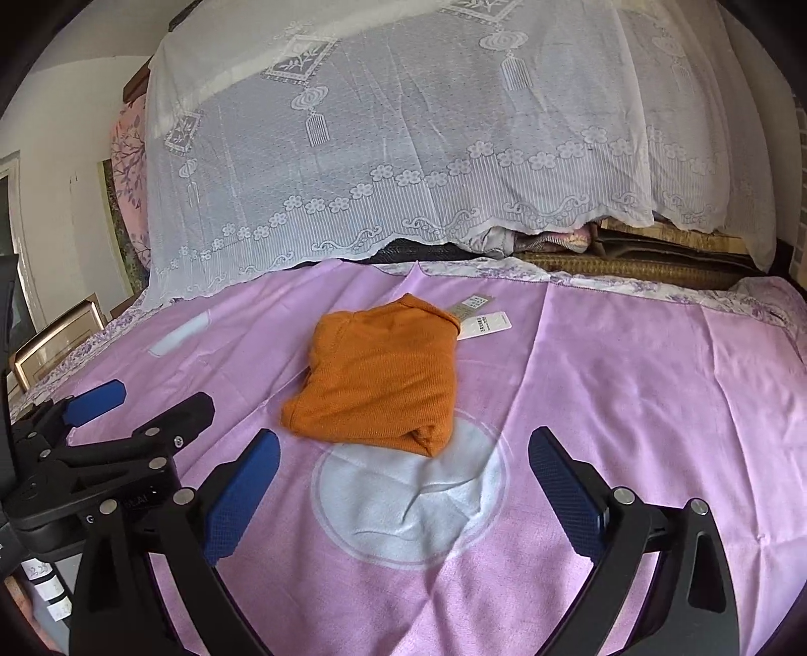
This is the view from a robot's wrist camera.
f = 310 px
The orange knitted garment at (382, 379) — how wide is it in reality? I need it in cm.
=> 14.6
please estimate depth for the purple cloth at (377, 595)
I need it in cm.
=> 14.3
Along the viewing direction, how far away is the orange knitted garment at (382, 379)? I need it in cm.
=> 28.2
